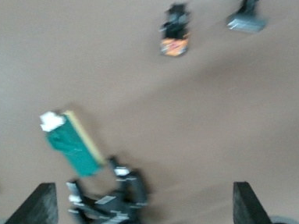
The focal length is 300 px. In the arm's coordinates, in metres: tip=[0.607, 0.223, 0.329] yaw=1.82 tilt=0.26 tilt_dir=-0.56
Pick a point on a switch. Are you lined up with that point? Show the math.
Switch: pixel (73, 143)
Going straight down, the gripper lands at: (196, 59)
Offset right in the image ≈ -0.203 m
Offset up in the image ≈ -0.142 m
Image right, in the arm's axes = (cos(yaw), sin(yaw)) = (cos(1.82), sin(1.82)) = (-0.247, 0.969)
Image up, in the arm's axes = (-sin(yaw), cos(yaw)) = (-0.969, -0.247)
Move = offset right · image right + offset up · image up = -0.203 · (-0.247, 0.969) + (-0.142) · (-0.969, -0.247) = (0.188, -0.162) m
Goal = tip + move = (0.607, 0.223) + (0.188, -0.162) = (0.795, 0.061) m
Length of the move = √(0.188² + (-0.162)²) = 0.248 m
Lined up (within 0.02 m)? 0.248 ≥ 0.02, so no
